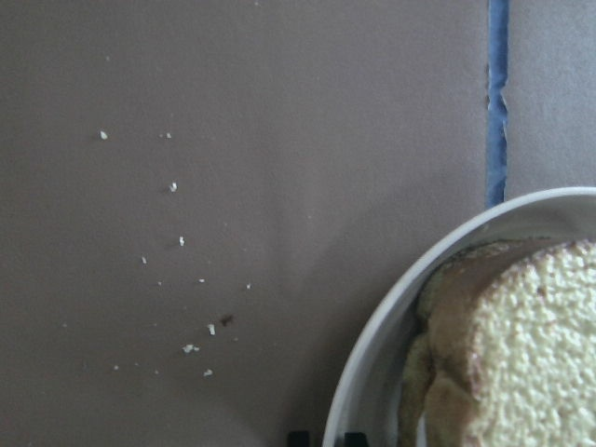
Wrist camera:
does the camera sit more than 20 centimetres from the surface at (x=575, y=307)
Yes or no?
No
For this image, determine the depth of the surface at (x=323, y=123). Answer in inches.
The surface at (x=323, y=123) has a depth from the camera of 6 inches.
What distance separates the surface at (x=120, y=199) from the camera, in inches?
Looking through the camera, the surface at (x=120, y=199) is about 6 inches away.
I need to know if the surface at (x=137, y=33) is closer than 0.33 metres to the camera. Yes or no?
Yes
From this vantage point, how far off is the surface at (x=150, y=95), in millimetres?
The surface at (x=150, y=95) sits 150 millimetres from the camera.
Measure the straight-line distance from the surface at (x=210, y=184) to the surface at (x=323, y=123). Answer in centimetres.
Taking depth into account, the surface at (x=210, y=184) and the surface at (x=323, y=123) are 5 centimetres apart.
